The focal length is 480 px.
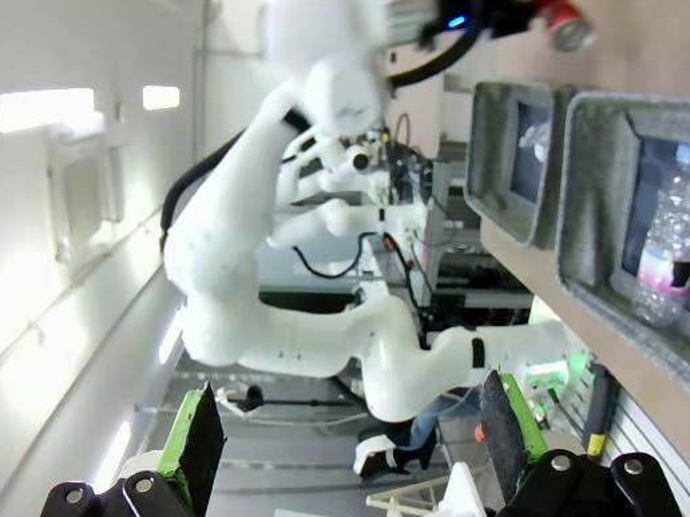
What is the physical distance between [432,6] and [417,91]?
1664 mm

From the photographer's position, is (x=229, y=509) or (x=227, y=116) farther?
(x=227, y=116)

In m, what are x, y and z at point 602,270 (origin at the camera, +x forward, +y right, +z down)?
(0.520, 0.301, 0.013)

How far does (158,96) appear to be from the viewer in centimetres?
405.5

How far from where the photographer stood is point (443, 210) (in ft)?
6.030

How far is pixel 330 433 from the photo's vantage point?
4.046 meters

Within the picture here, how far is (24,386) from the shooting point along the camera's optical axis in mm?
1960

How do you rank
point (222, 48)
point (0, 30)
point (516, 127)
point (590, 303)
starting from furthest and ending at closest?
point (222, 48) → point (0, 30) → point (516, 127) → point (590, 303)

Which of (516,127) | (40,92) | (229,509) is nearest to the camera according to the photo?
(516,127)

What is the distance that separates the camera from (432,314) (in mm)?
2030

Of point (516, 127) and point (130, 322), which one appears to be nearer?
point (516, 127)

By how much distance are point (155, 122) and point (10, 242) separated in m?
2.441

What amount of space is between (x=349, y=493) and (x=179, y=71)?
434.9cm

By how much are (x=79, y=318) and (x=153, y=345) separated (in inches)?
58.83

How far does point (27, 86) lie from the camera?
1967 mm

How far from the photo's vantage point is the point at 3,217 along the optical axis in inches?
72.96

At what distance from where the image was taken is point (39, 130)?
2.143 metres

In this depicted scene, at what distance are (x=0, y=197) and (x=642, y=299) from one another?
2345mm

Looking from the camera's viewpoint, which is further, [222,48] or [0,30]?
[222,48]

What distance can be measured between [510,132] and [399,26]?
45.6 centimetres

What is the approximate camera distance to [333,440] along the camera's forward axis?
3973 millimetres

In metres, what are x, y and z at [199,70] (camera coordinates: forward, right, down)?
(5.545, -1.763, -2.329)

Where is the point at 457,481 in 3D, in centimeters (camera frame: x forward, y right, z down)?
(110.8, 28.5, 55.1)
